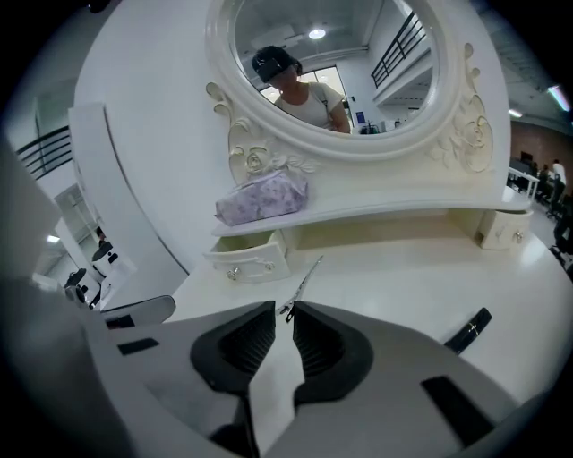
How far apart are the surface at (373, 195) and the surface at (331, 206) in real space, point to point in millimeters?
Approximately 77 millimeters.
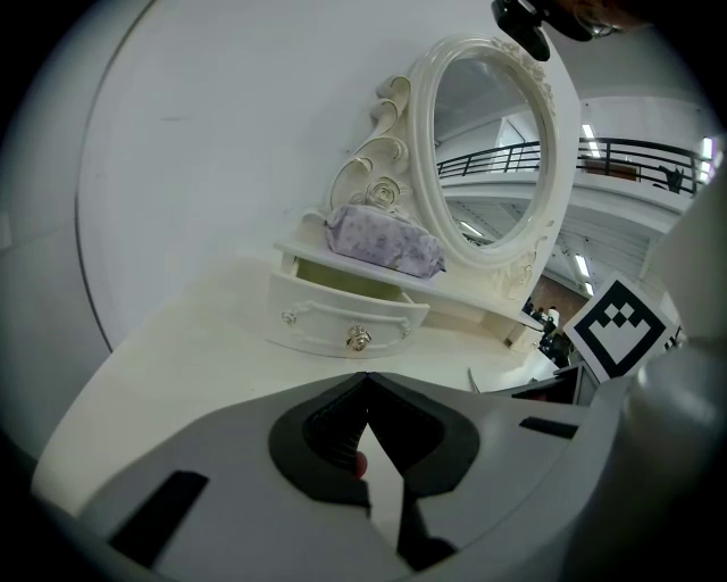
How far apart are the surface at (459, 167) and the surface at (509, 254) in real space, point to point in millimeters?
Approximately 5622 millimeters.
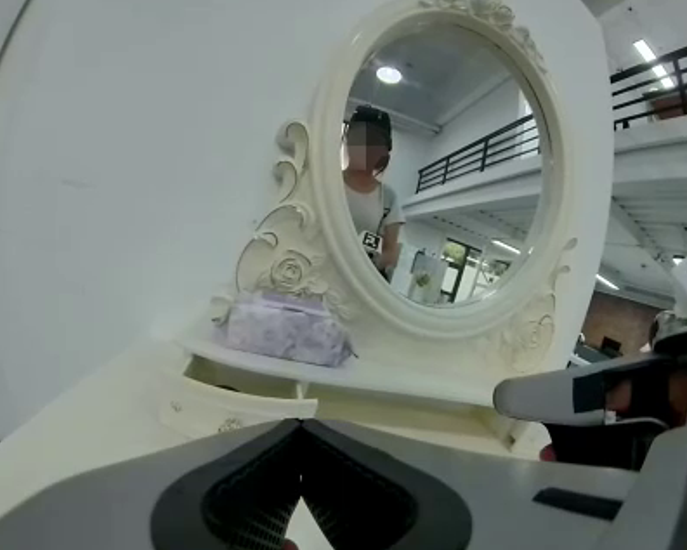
How far apart are the surface at (509, 384) and the surface at (233, 406) in real space, point to point in millimeters?
Approximately 236 millimeters.
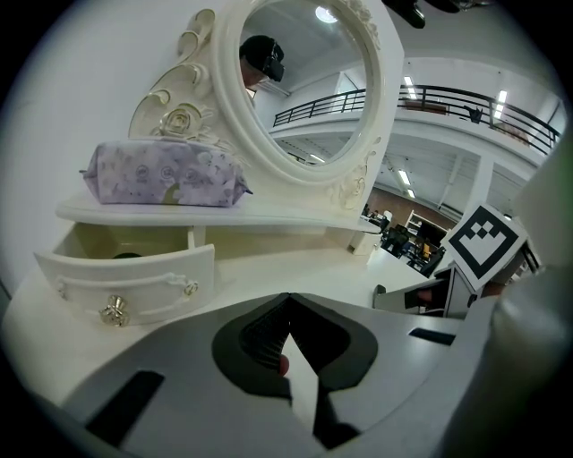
How far apart are the surface at (277, 127) and the surface at (344, 257) in real space, point to point in millimeters?
Approximately 7010 millimeters.
